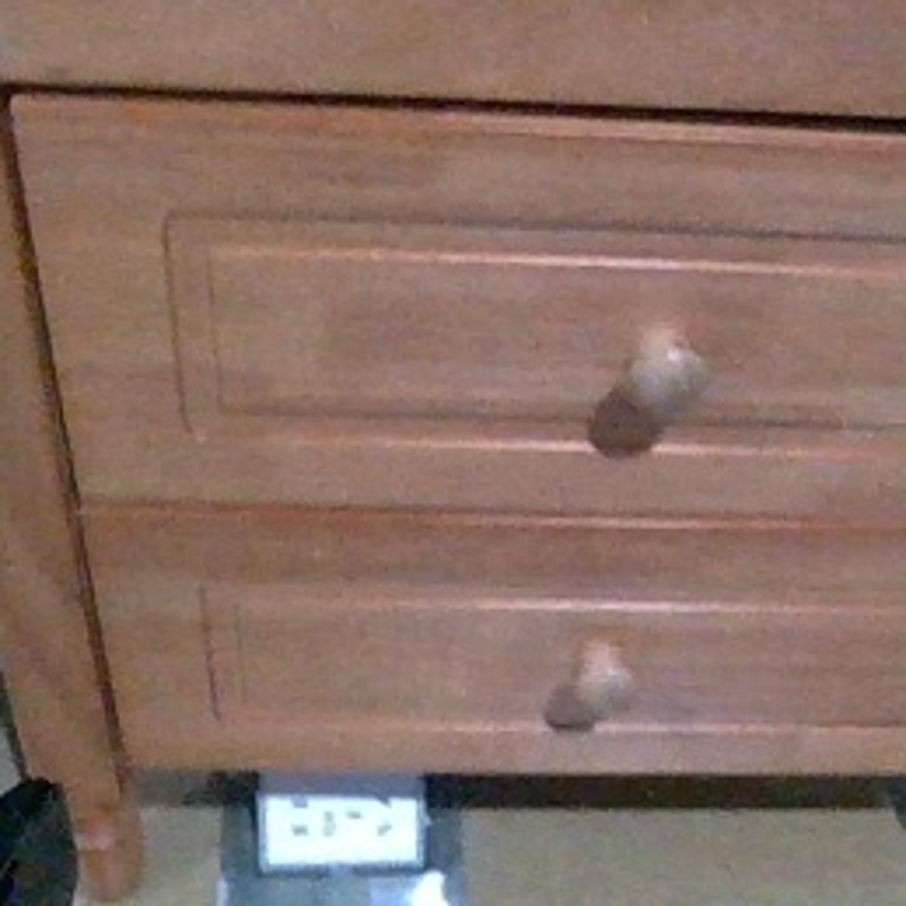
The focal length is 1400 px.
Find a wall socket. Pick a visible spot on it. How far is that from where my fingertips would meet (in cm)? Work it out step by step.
Where the fingertips would meet: pixel (621, 842), depth ≈ 10.2 cm
Wall socket: pixel (327, 823), depth ≈ 66.4 cm
Forward = object depth - fingertip depth = 66.4 - 10.2 = 56.2 cm
Right of the fingertips ≈ -9.1 cm
Down from the fingertips ≈ 10.9 cm
Straight-line distance = √(forward² + right² + down²) = √(56.2² + (-9.1)² + 10.9²) = 58.0 cm
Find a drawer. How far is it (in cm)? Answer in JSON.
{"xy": [309, 302], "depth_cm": 40.4}
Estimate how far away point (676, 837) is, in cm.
70.5
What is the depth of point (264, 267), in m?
0.395
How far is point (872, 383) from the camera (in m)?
0.432
